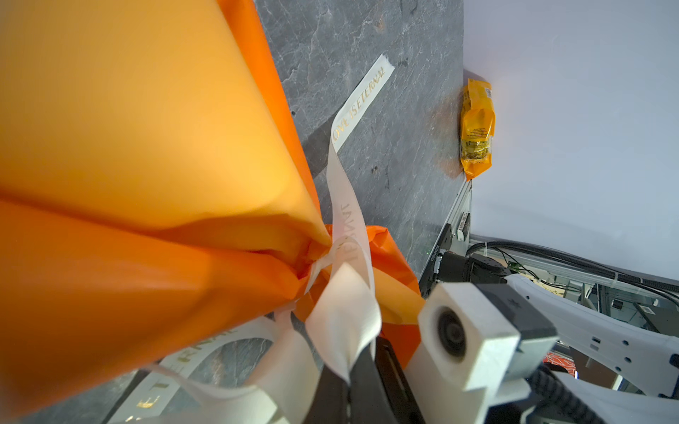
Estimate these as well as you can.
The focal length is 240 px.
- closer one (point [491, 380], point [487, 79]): point [491, 380]
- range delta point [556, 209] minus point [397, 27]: 377 millimetres
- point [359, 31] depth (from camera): 221 millimetres
